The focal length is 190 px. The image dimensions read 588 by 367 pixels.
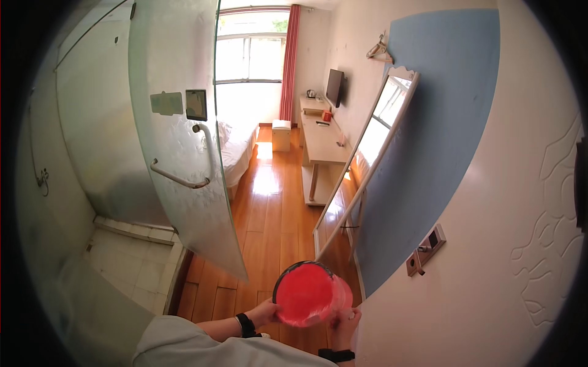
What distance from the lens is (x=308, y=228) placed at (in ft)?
5.676

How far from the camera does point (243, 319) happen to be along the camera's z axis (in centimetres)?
39.3

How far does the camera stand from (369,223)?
51.09 inches

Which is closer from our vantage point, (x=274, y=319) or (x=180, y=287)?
(x=274, y=319)

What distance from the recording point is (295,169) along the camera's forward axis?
8.275 feet

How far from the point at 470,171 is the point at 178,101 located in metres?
0.979

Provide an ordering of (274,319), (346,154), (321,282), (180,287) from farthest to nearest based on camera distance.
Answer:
(346,154) > (180,287) > (321,282) > (274,319)

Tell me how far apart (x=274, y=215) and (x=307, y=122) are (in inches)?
49.63

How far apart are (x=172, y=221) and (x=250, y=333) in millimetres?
1095

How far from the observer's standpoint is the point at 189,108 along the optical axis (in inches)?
20.78

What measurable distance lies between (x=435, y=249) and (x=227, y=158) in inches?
72.13

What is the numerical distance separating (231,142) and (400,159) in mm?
1764

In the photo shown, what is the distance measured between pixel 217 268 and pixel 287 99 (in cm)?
282.5

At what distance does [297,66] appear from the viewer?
2.823 meters

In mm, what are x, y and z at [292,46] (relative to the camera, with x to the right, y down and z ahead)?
(-154, -2294, 2504)

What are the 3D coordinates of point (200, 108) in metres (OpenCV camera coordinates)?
(-0.325, -0.246, 0.504)

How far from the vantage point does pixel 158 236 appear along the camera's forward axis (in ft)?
4.226

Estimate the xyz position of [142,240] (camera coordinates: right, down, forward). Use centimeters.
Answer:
(-155.3, 54.2, 128.7)

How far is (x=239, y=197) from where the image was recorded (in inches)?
77.90

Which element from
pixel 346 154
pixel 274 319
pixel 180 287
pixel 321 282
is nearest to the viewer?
pixel 274 319

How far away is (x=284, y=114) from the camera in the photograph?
314.8 centimetres

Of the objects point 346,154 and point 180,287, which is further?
point 346,154
